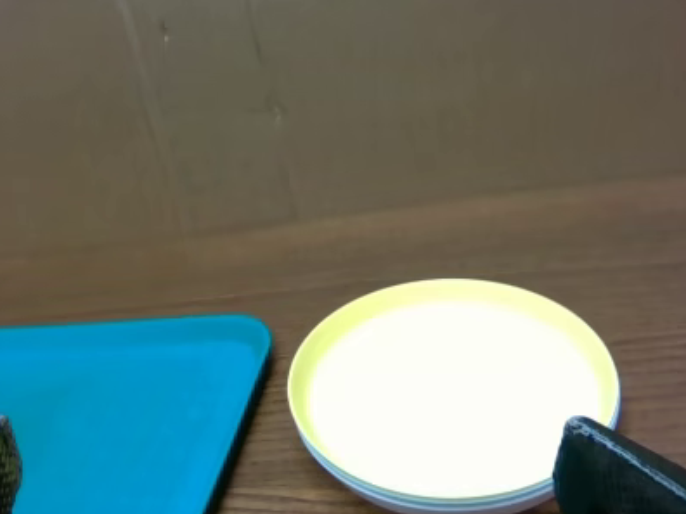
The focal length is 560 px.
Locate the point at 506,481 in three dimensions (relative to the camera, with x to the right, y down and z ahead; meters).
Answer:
(0.081, 0.113, 0.294)

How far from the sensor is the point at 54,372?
44.7cm

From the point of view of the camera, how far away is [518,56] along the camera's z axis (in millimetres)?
548

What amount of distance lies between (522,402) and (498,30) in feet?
1.19

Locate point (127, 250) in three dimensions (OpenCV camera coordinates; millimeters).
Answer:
(-256, -8, 643)

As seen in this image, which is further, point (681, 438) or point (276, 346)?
point (276, 346)

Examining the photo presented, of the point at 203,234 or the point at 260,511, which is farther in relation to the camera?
the point at 203,234

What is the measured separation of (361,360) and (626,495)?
30.5 cm

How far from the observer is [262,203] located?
65.4 cm

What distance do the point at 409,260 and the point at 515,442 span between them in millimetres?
220

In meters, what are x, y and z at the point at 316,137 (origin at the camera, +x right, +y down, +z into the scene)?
(-0.031, -0.131, 0.611)

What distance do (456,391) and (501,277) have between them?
0.461 ft

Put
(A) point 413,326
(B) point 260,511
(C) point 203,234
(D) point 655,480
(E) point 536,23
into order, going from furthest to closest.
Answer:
1. (C) point 203,234
2. (E) point 536,23
3. (A) point 413,326
4. (B) point 260,511
5. (D) point 655,480

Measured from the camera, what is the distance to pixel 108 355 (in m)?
0.46

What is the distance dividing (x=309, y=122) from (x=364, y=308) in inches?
10.70

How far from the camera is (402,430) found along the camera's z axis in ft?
1.10

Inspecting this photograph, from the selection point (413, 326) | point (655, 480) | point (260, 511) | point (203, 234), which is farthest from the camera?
point (203, 234)

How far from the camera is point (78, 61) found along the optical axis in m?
0.60

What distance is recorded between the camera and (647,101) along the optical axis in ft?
1.82

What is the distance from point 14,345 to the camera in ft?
1.61

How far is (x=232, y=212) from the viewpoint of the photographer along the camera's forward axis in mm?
665

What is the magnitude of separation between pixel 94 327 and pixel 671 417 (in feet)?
1.39

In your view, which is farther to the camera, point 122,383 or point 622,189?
point 622,189
